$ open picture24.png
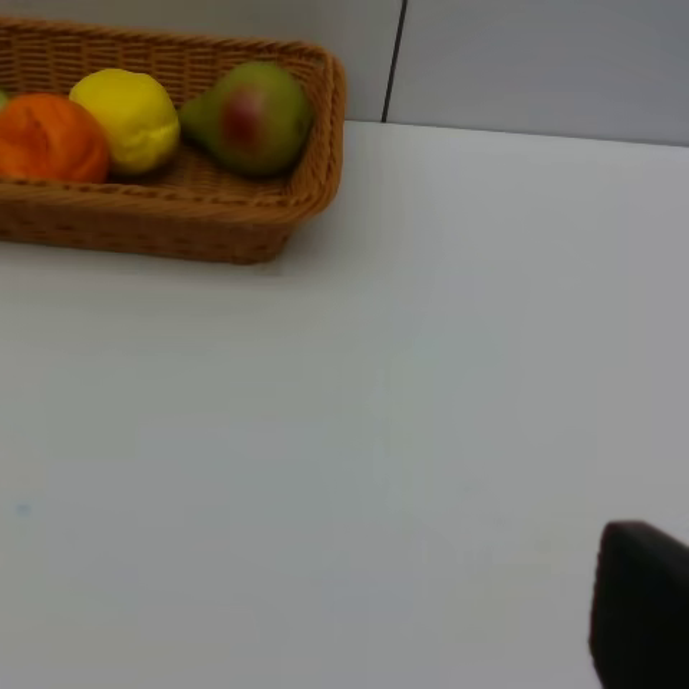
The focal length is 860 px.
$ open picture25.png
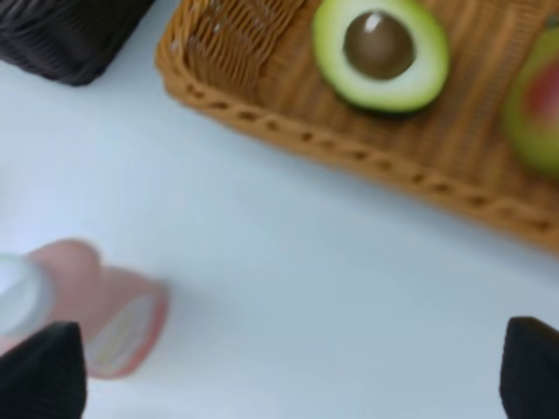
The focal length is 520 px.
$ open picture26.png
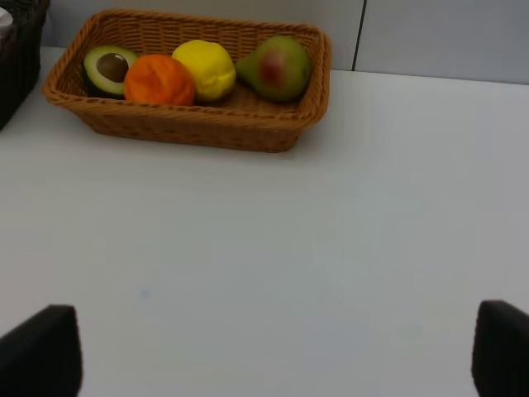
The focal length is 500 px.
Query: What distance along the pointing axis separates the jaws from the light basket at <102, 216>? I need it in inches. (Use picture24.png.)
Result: 15.2 inches.
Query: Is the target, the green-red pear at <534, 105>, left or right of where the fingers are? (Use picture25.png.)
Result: Right.
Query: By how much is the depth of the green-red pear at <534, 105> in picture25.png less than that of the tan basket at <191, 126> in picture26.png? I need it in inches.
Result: 10.3 inches.
